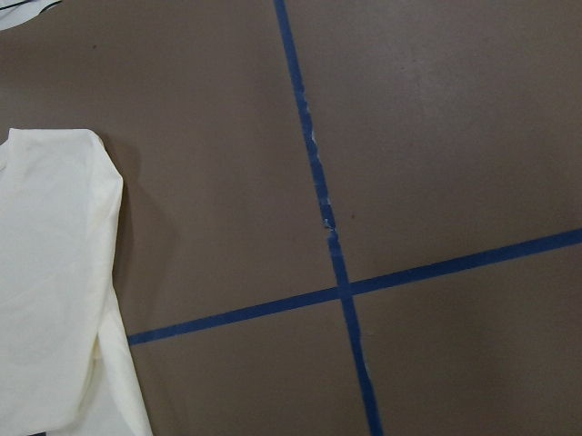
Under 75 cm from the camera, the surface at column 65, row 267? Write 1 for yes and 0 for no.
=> 1
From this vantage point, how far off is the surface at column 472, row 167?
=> 32.4 cm
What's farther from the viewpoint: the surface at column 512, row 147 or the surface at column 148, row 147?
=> The surface at column 148, row 147
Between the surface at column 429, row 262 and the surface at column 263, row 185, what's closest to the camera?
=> The surface at column 429, row 262
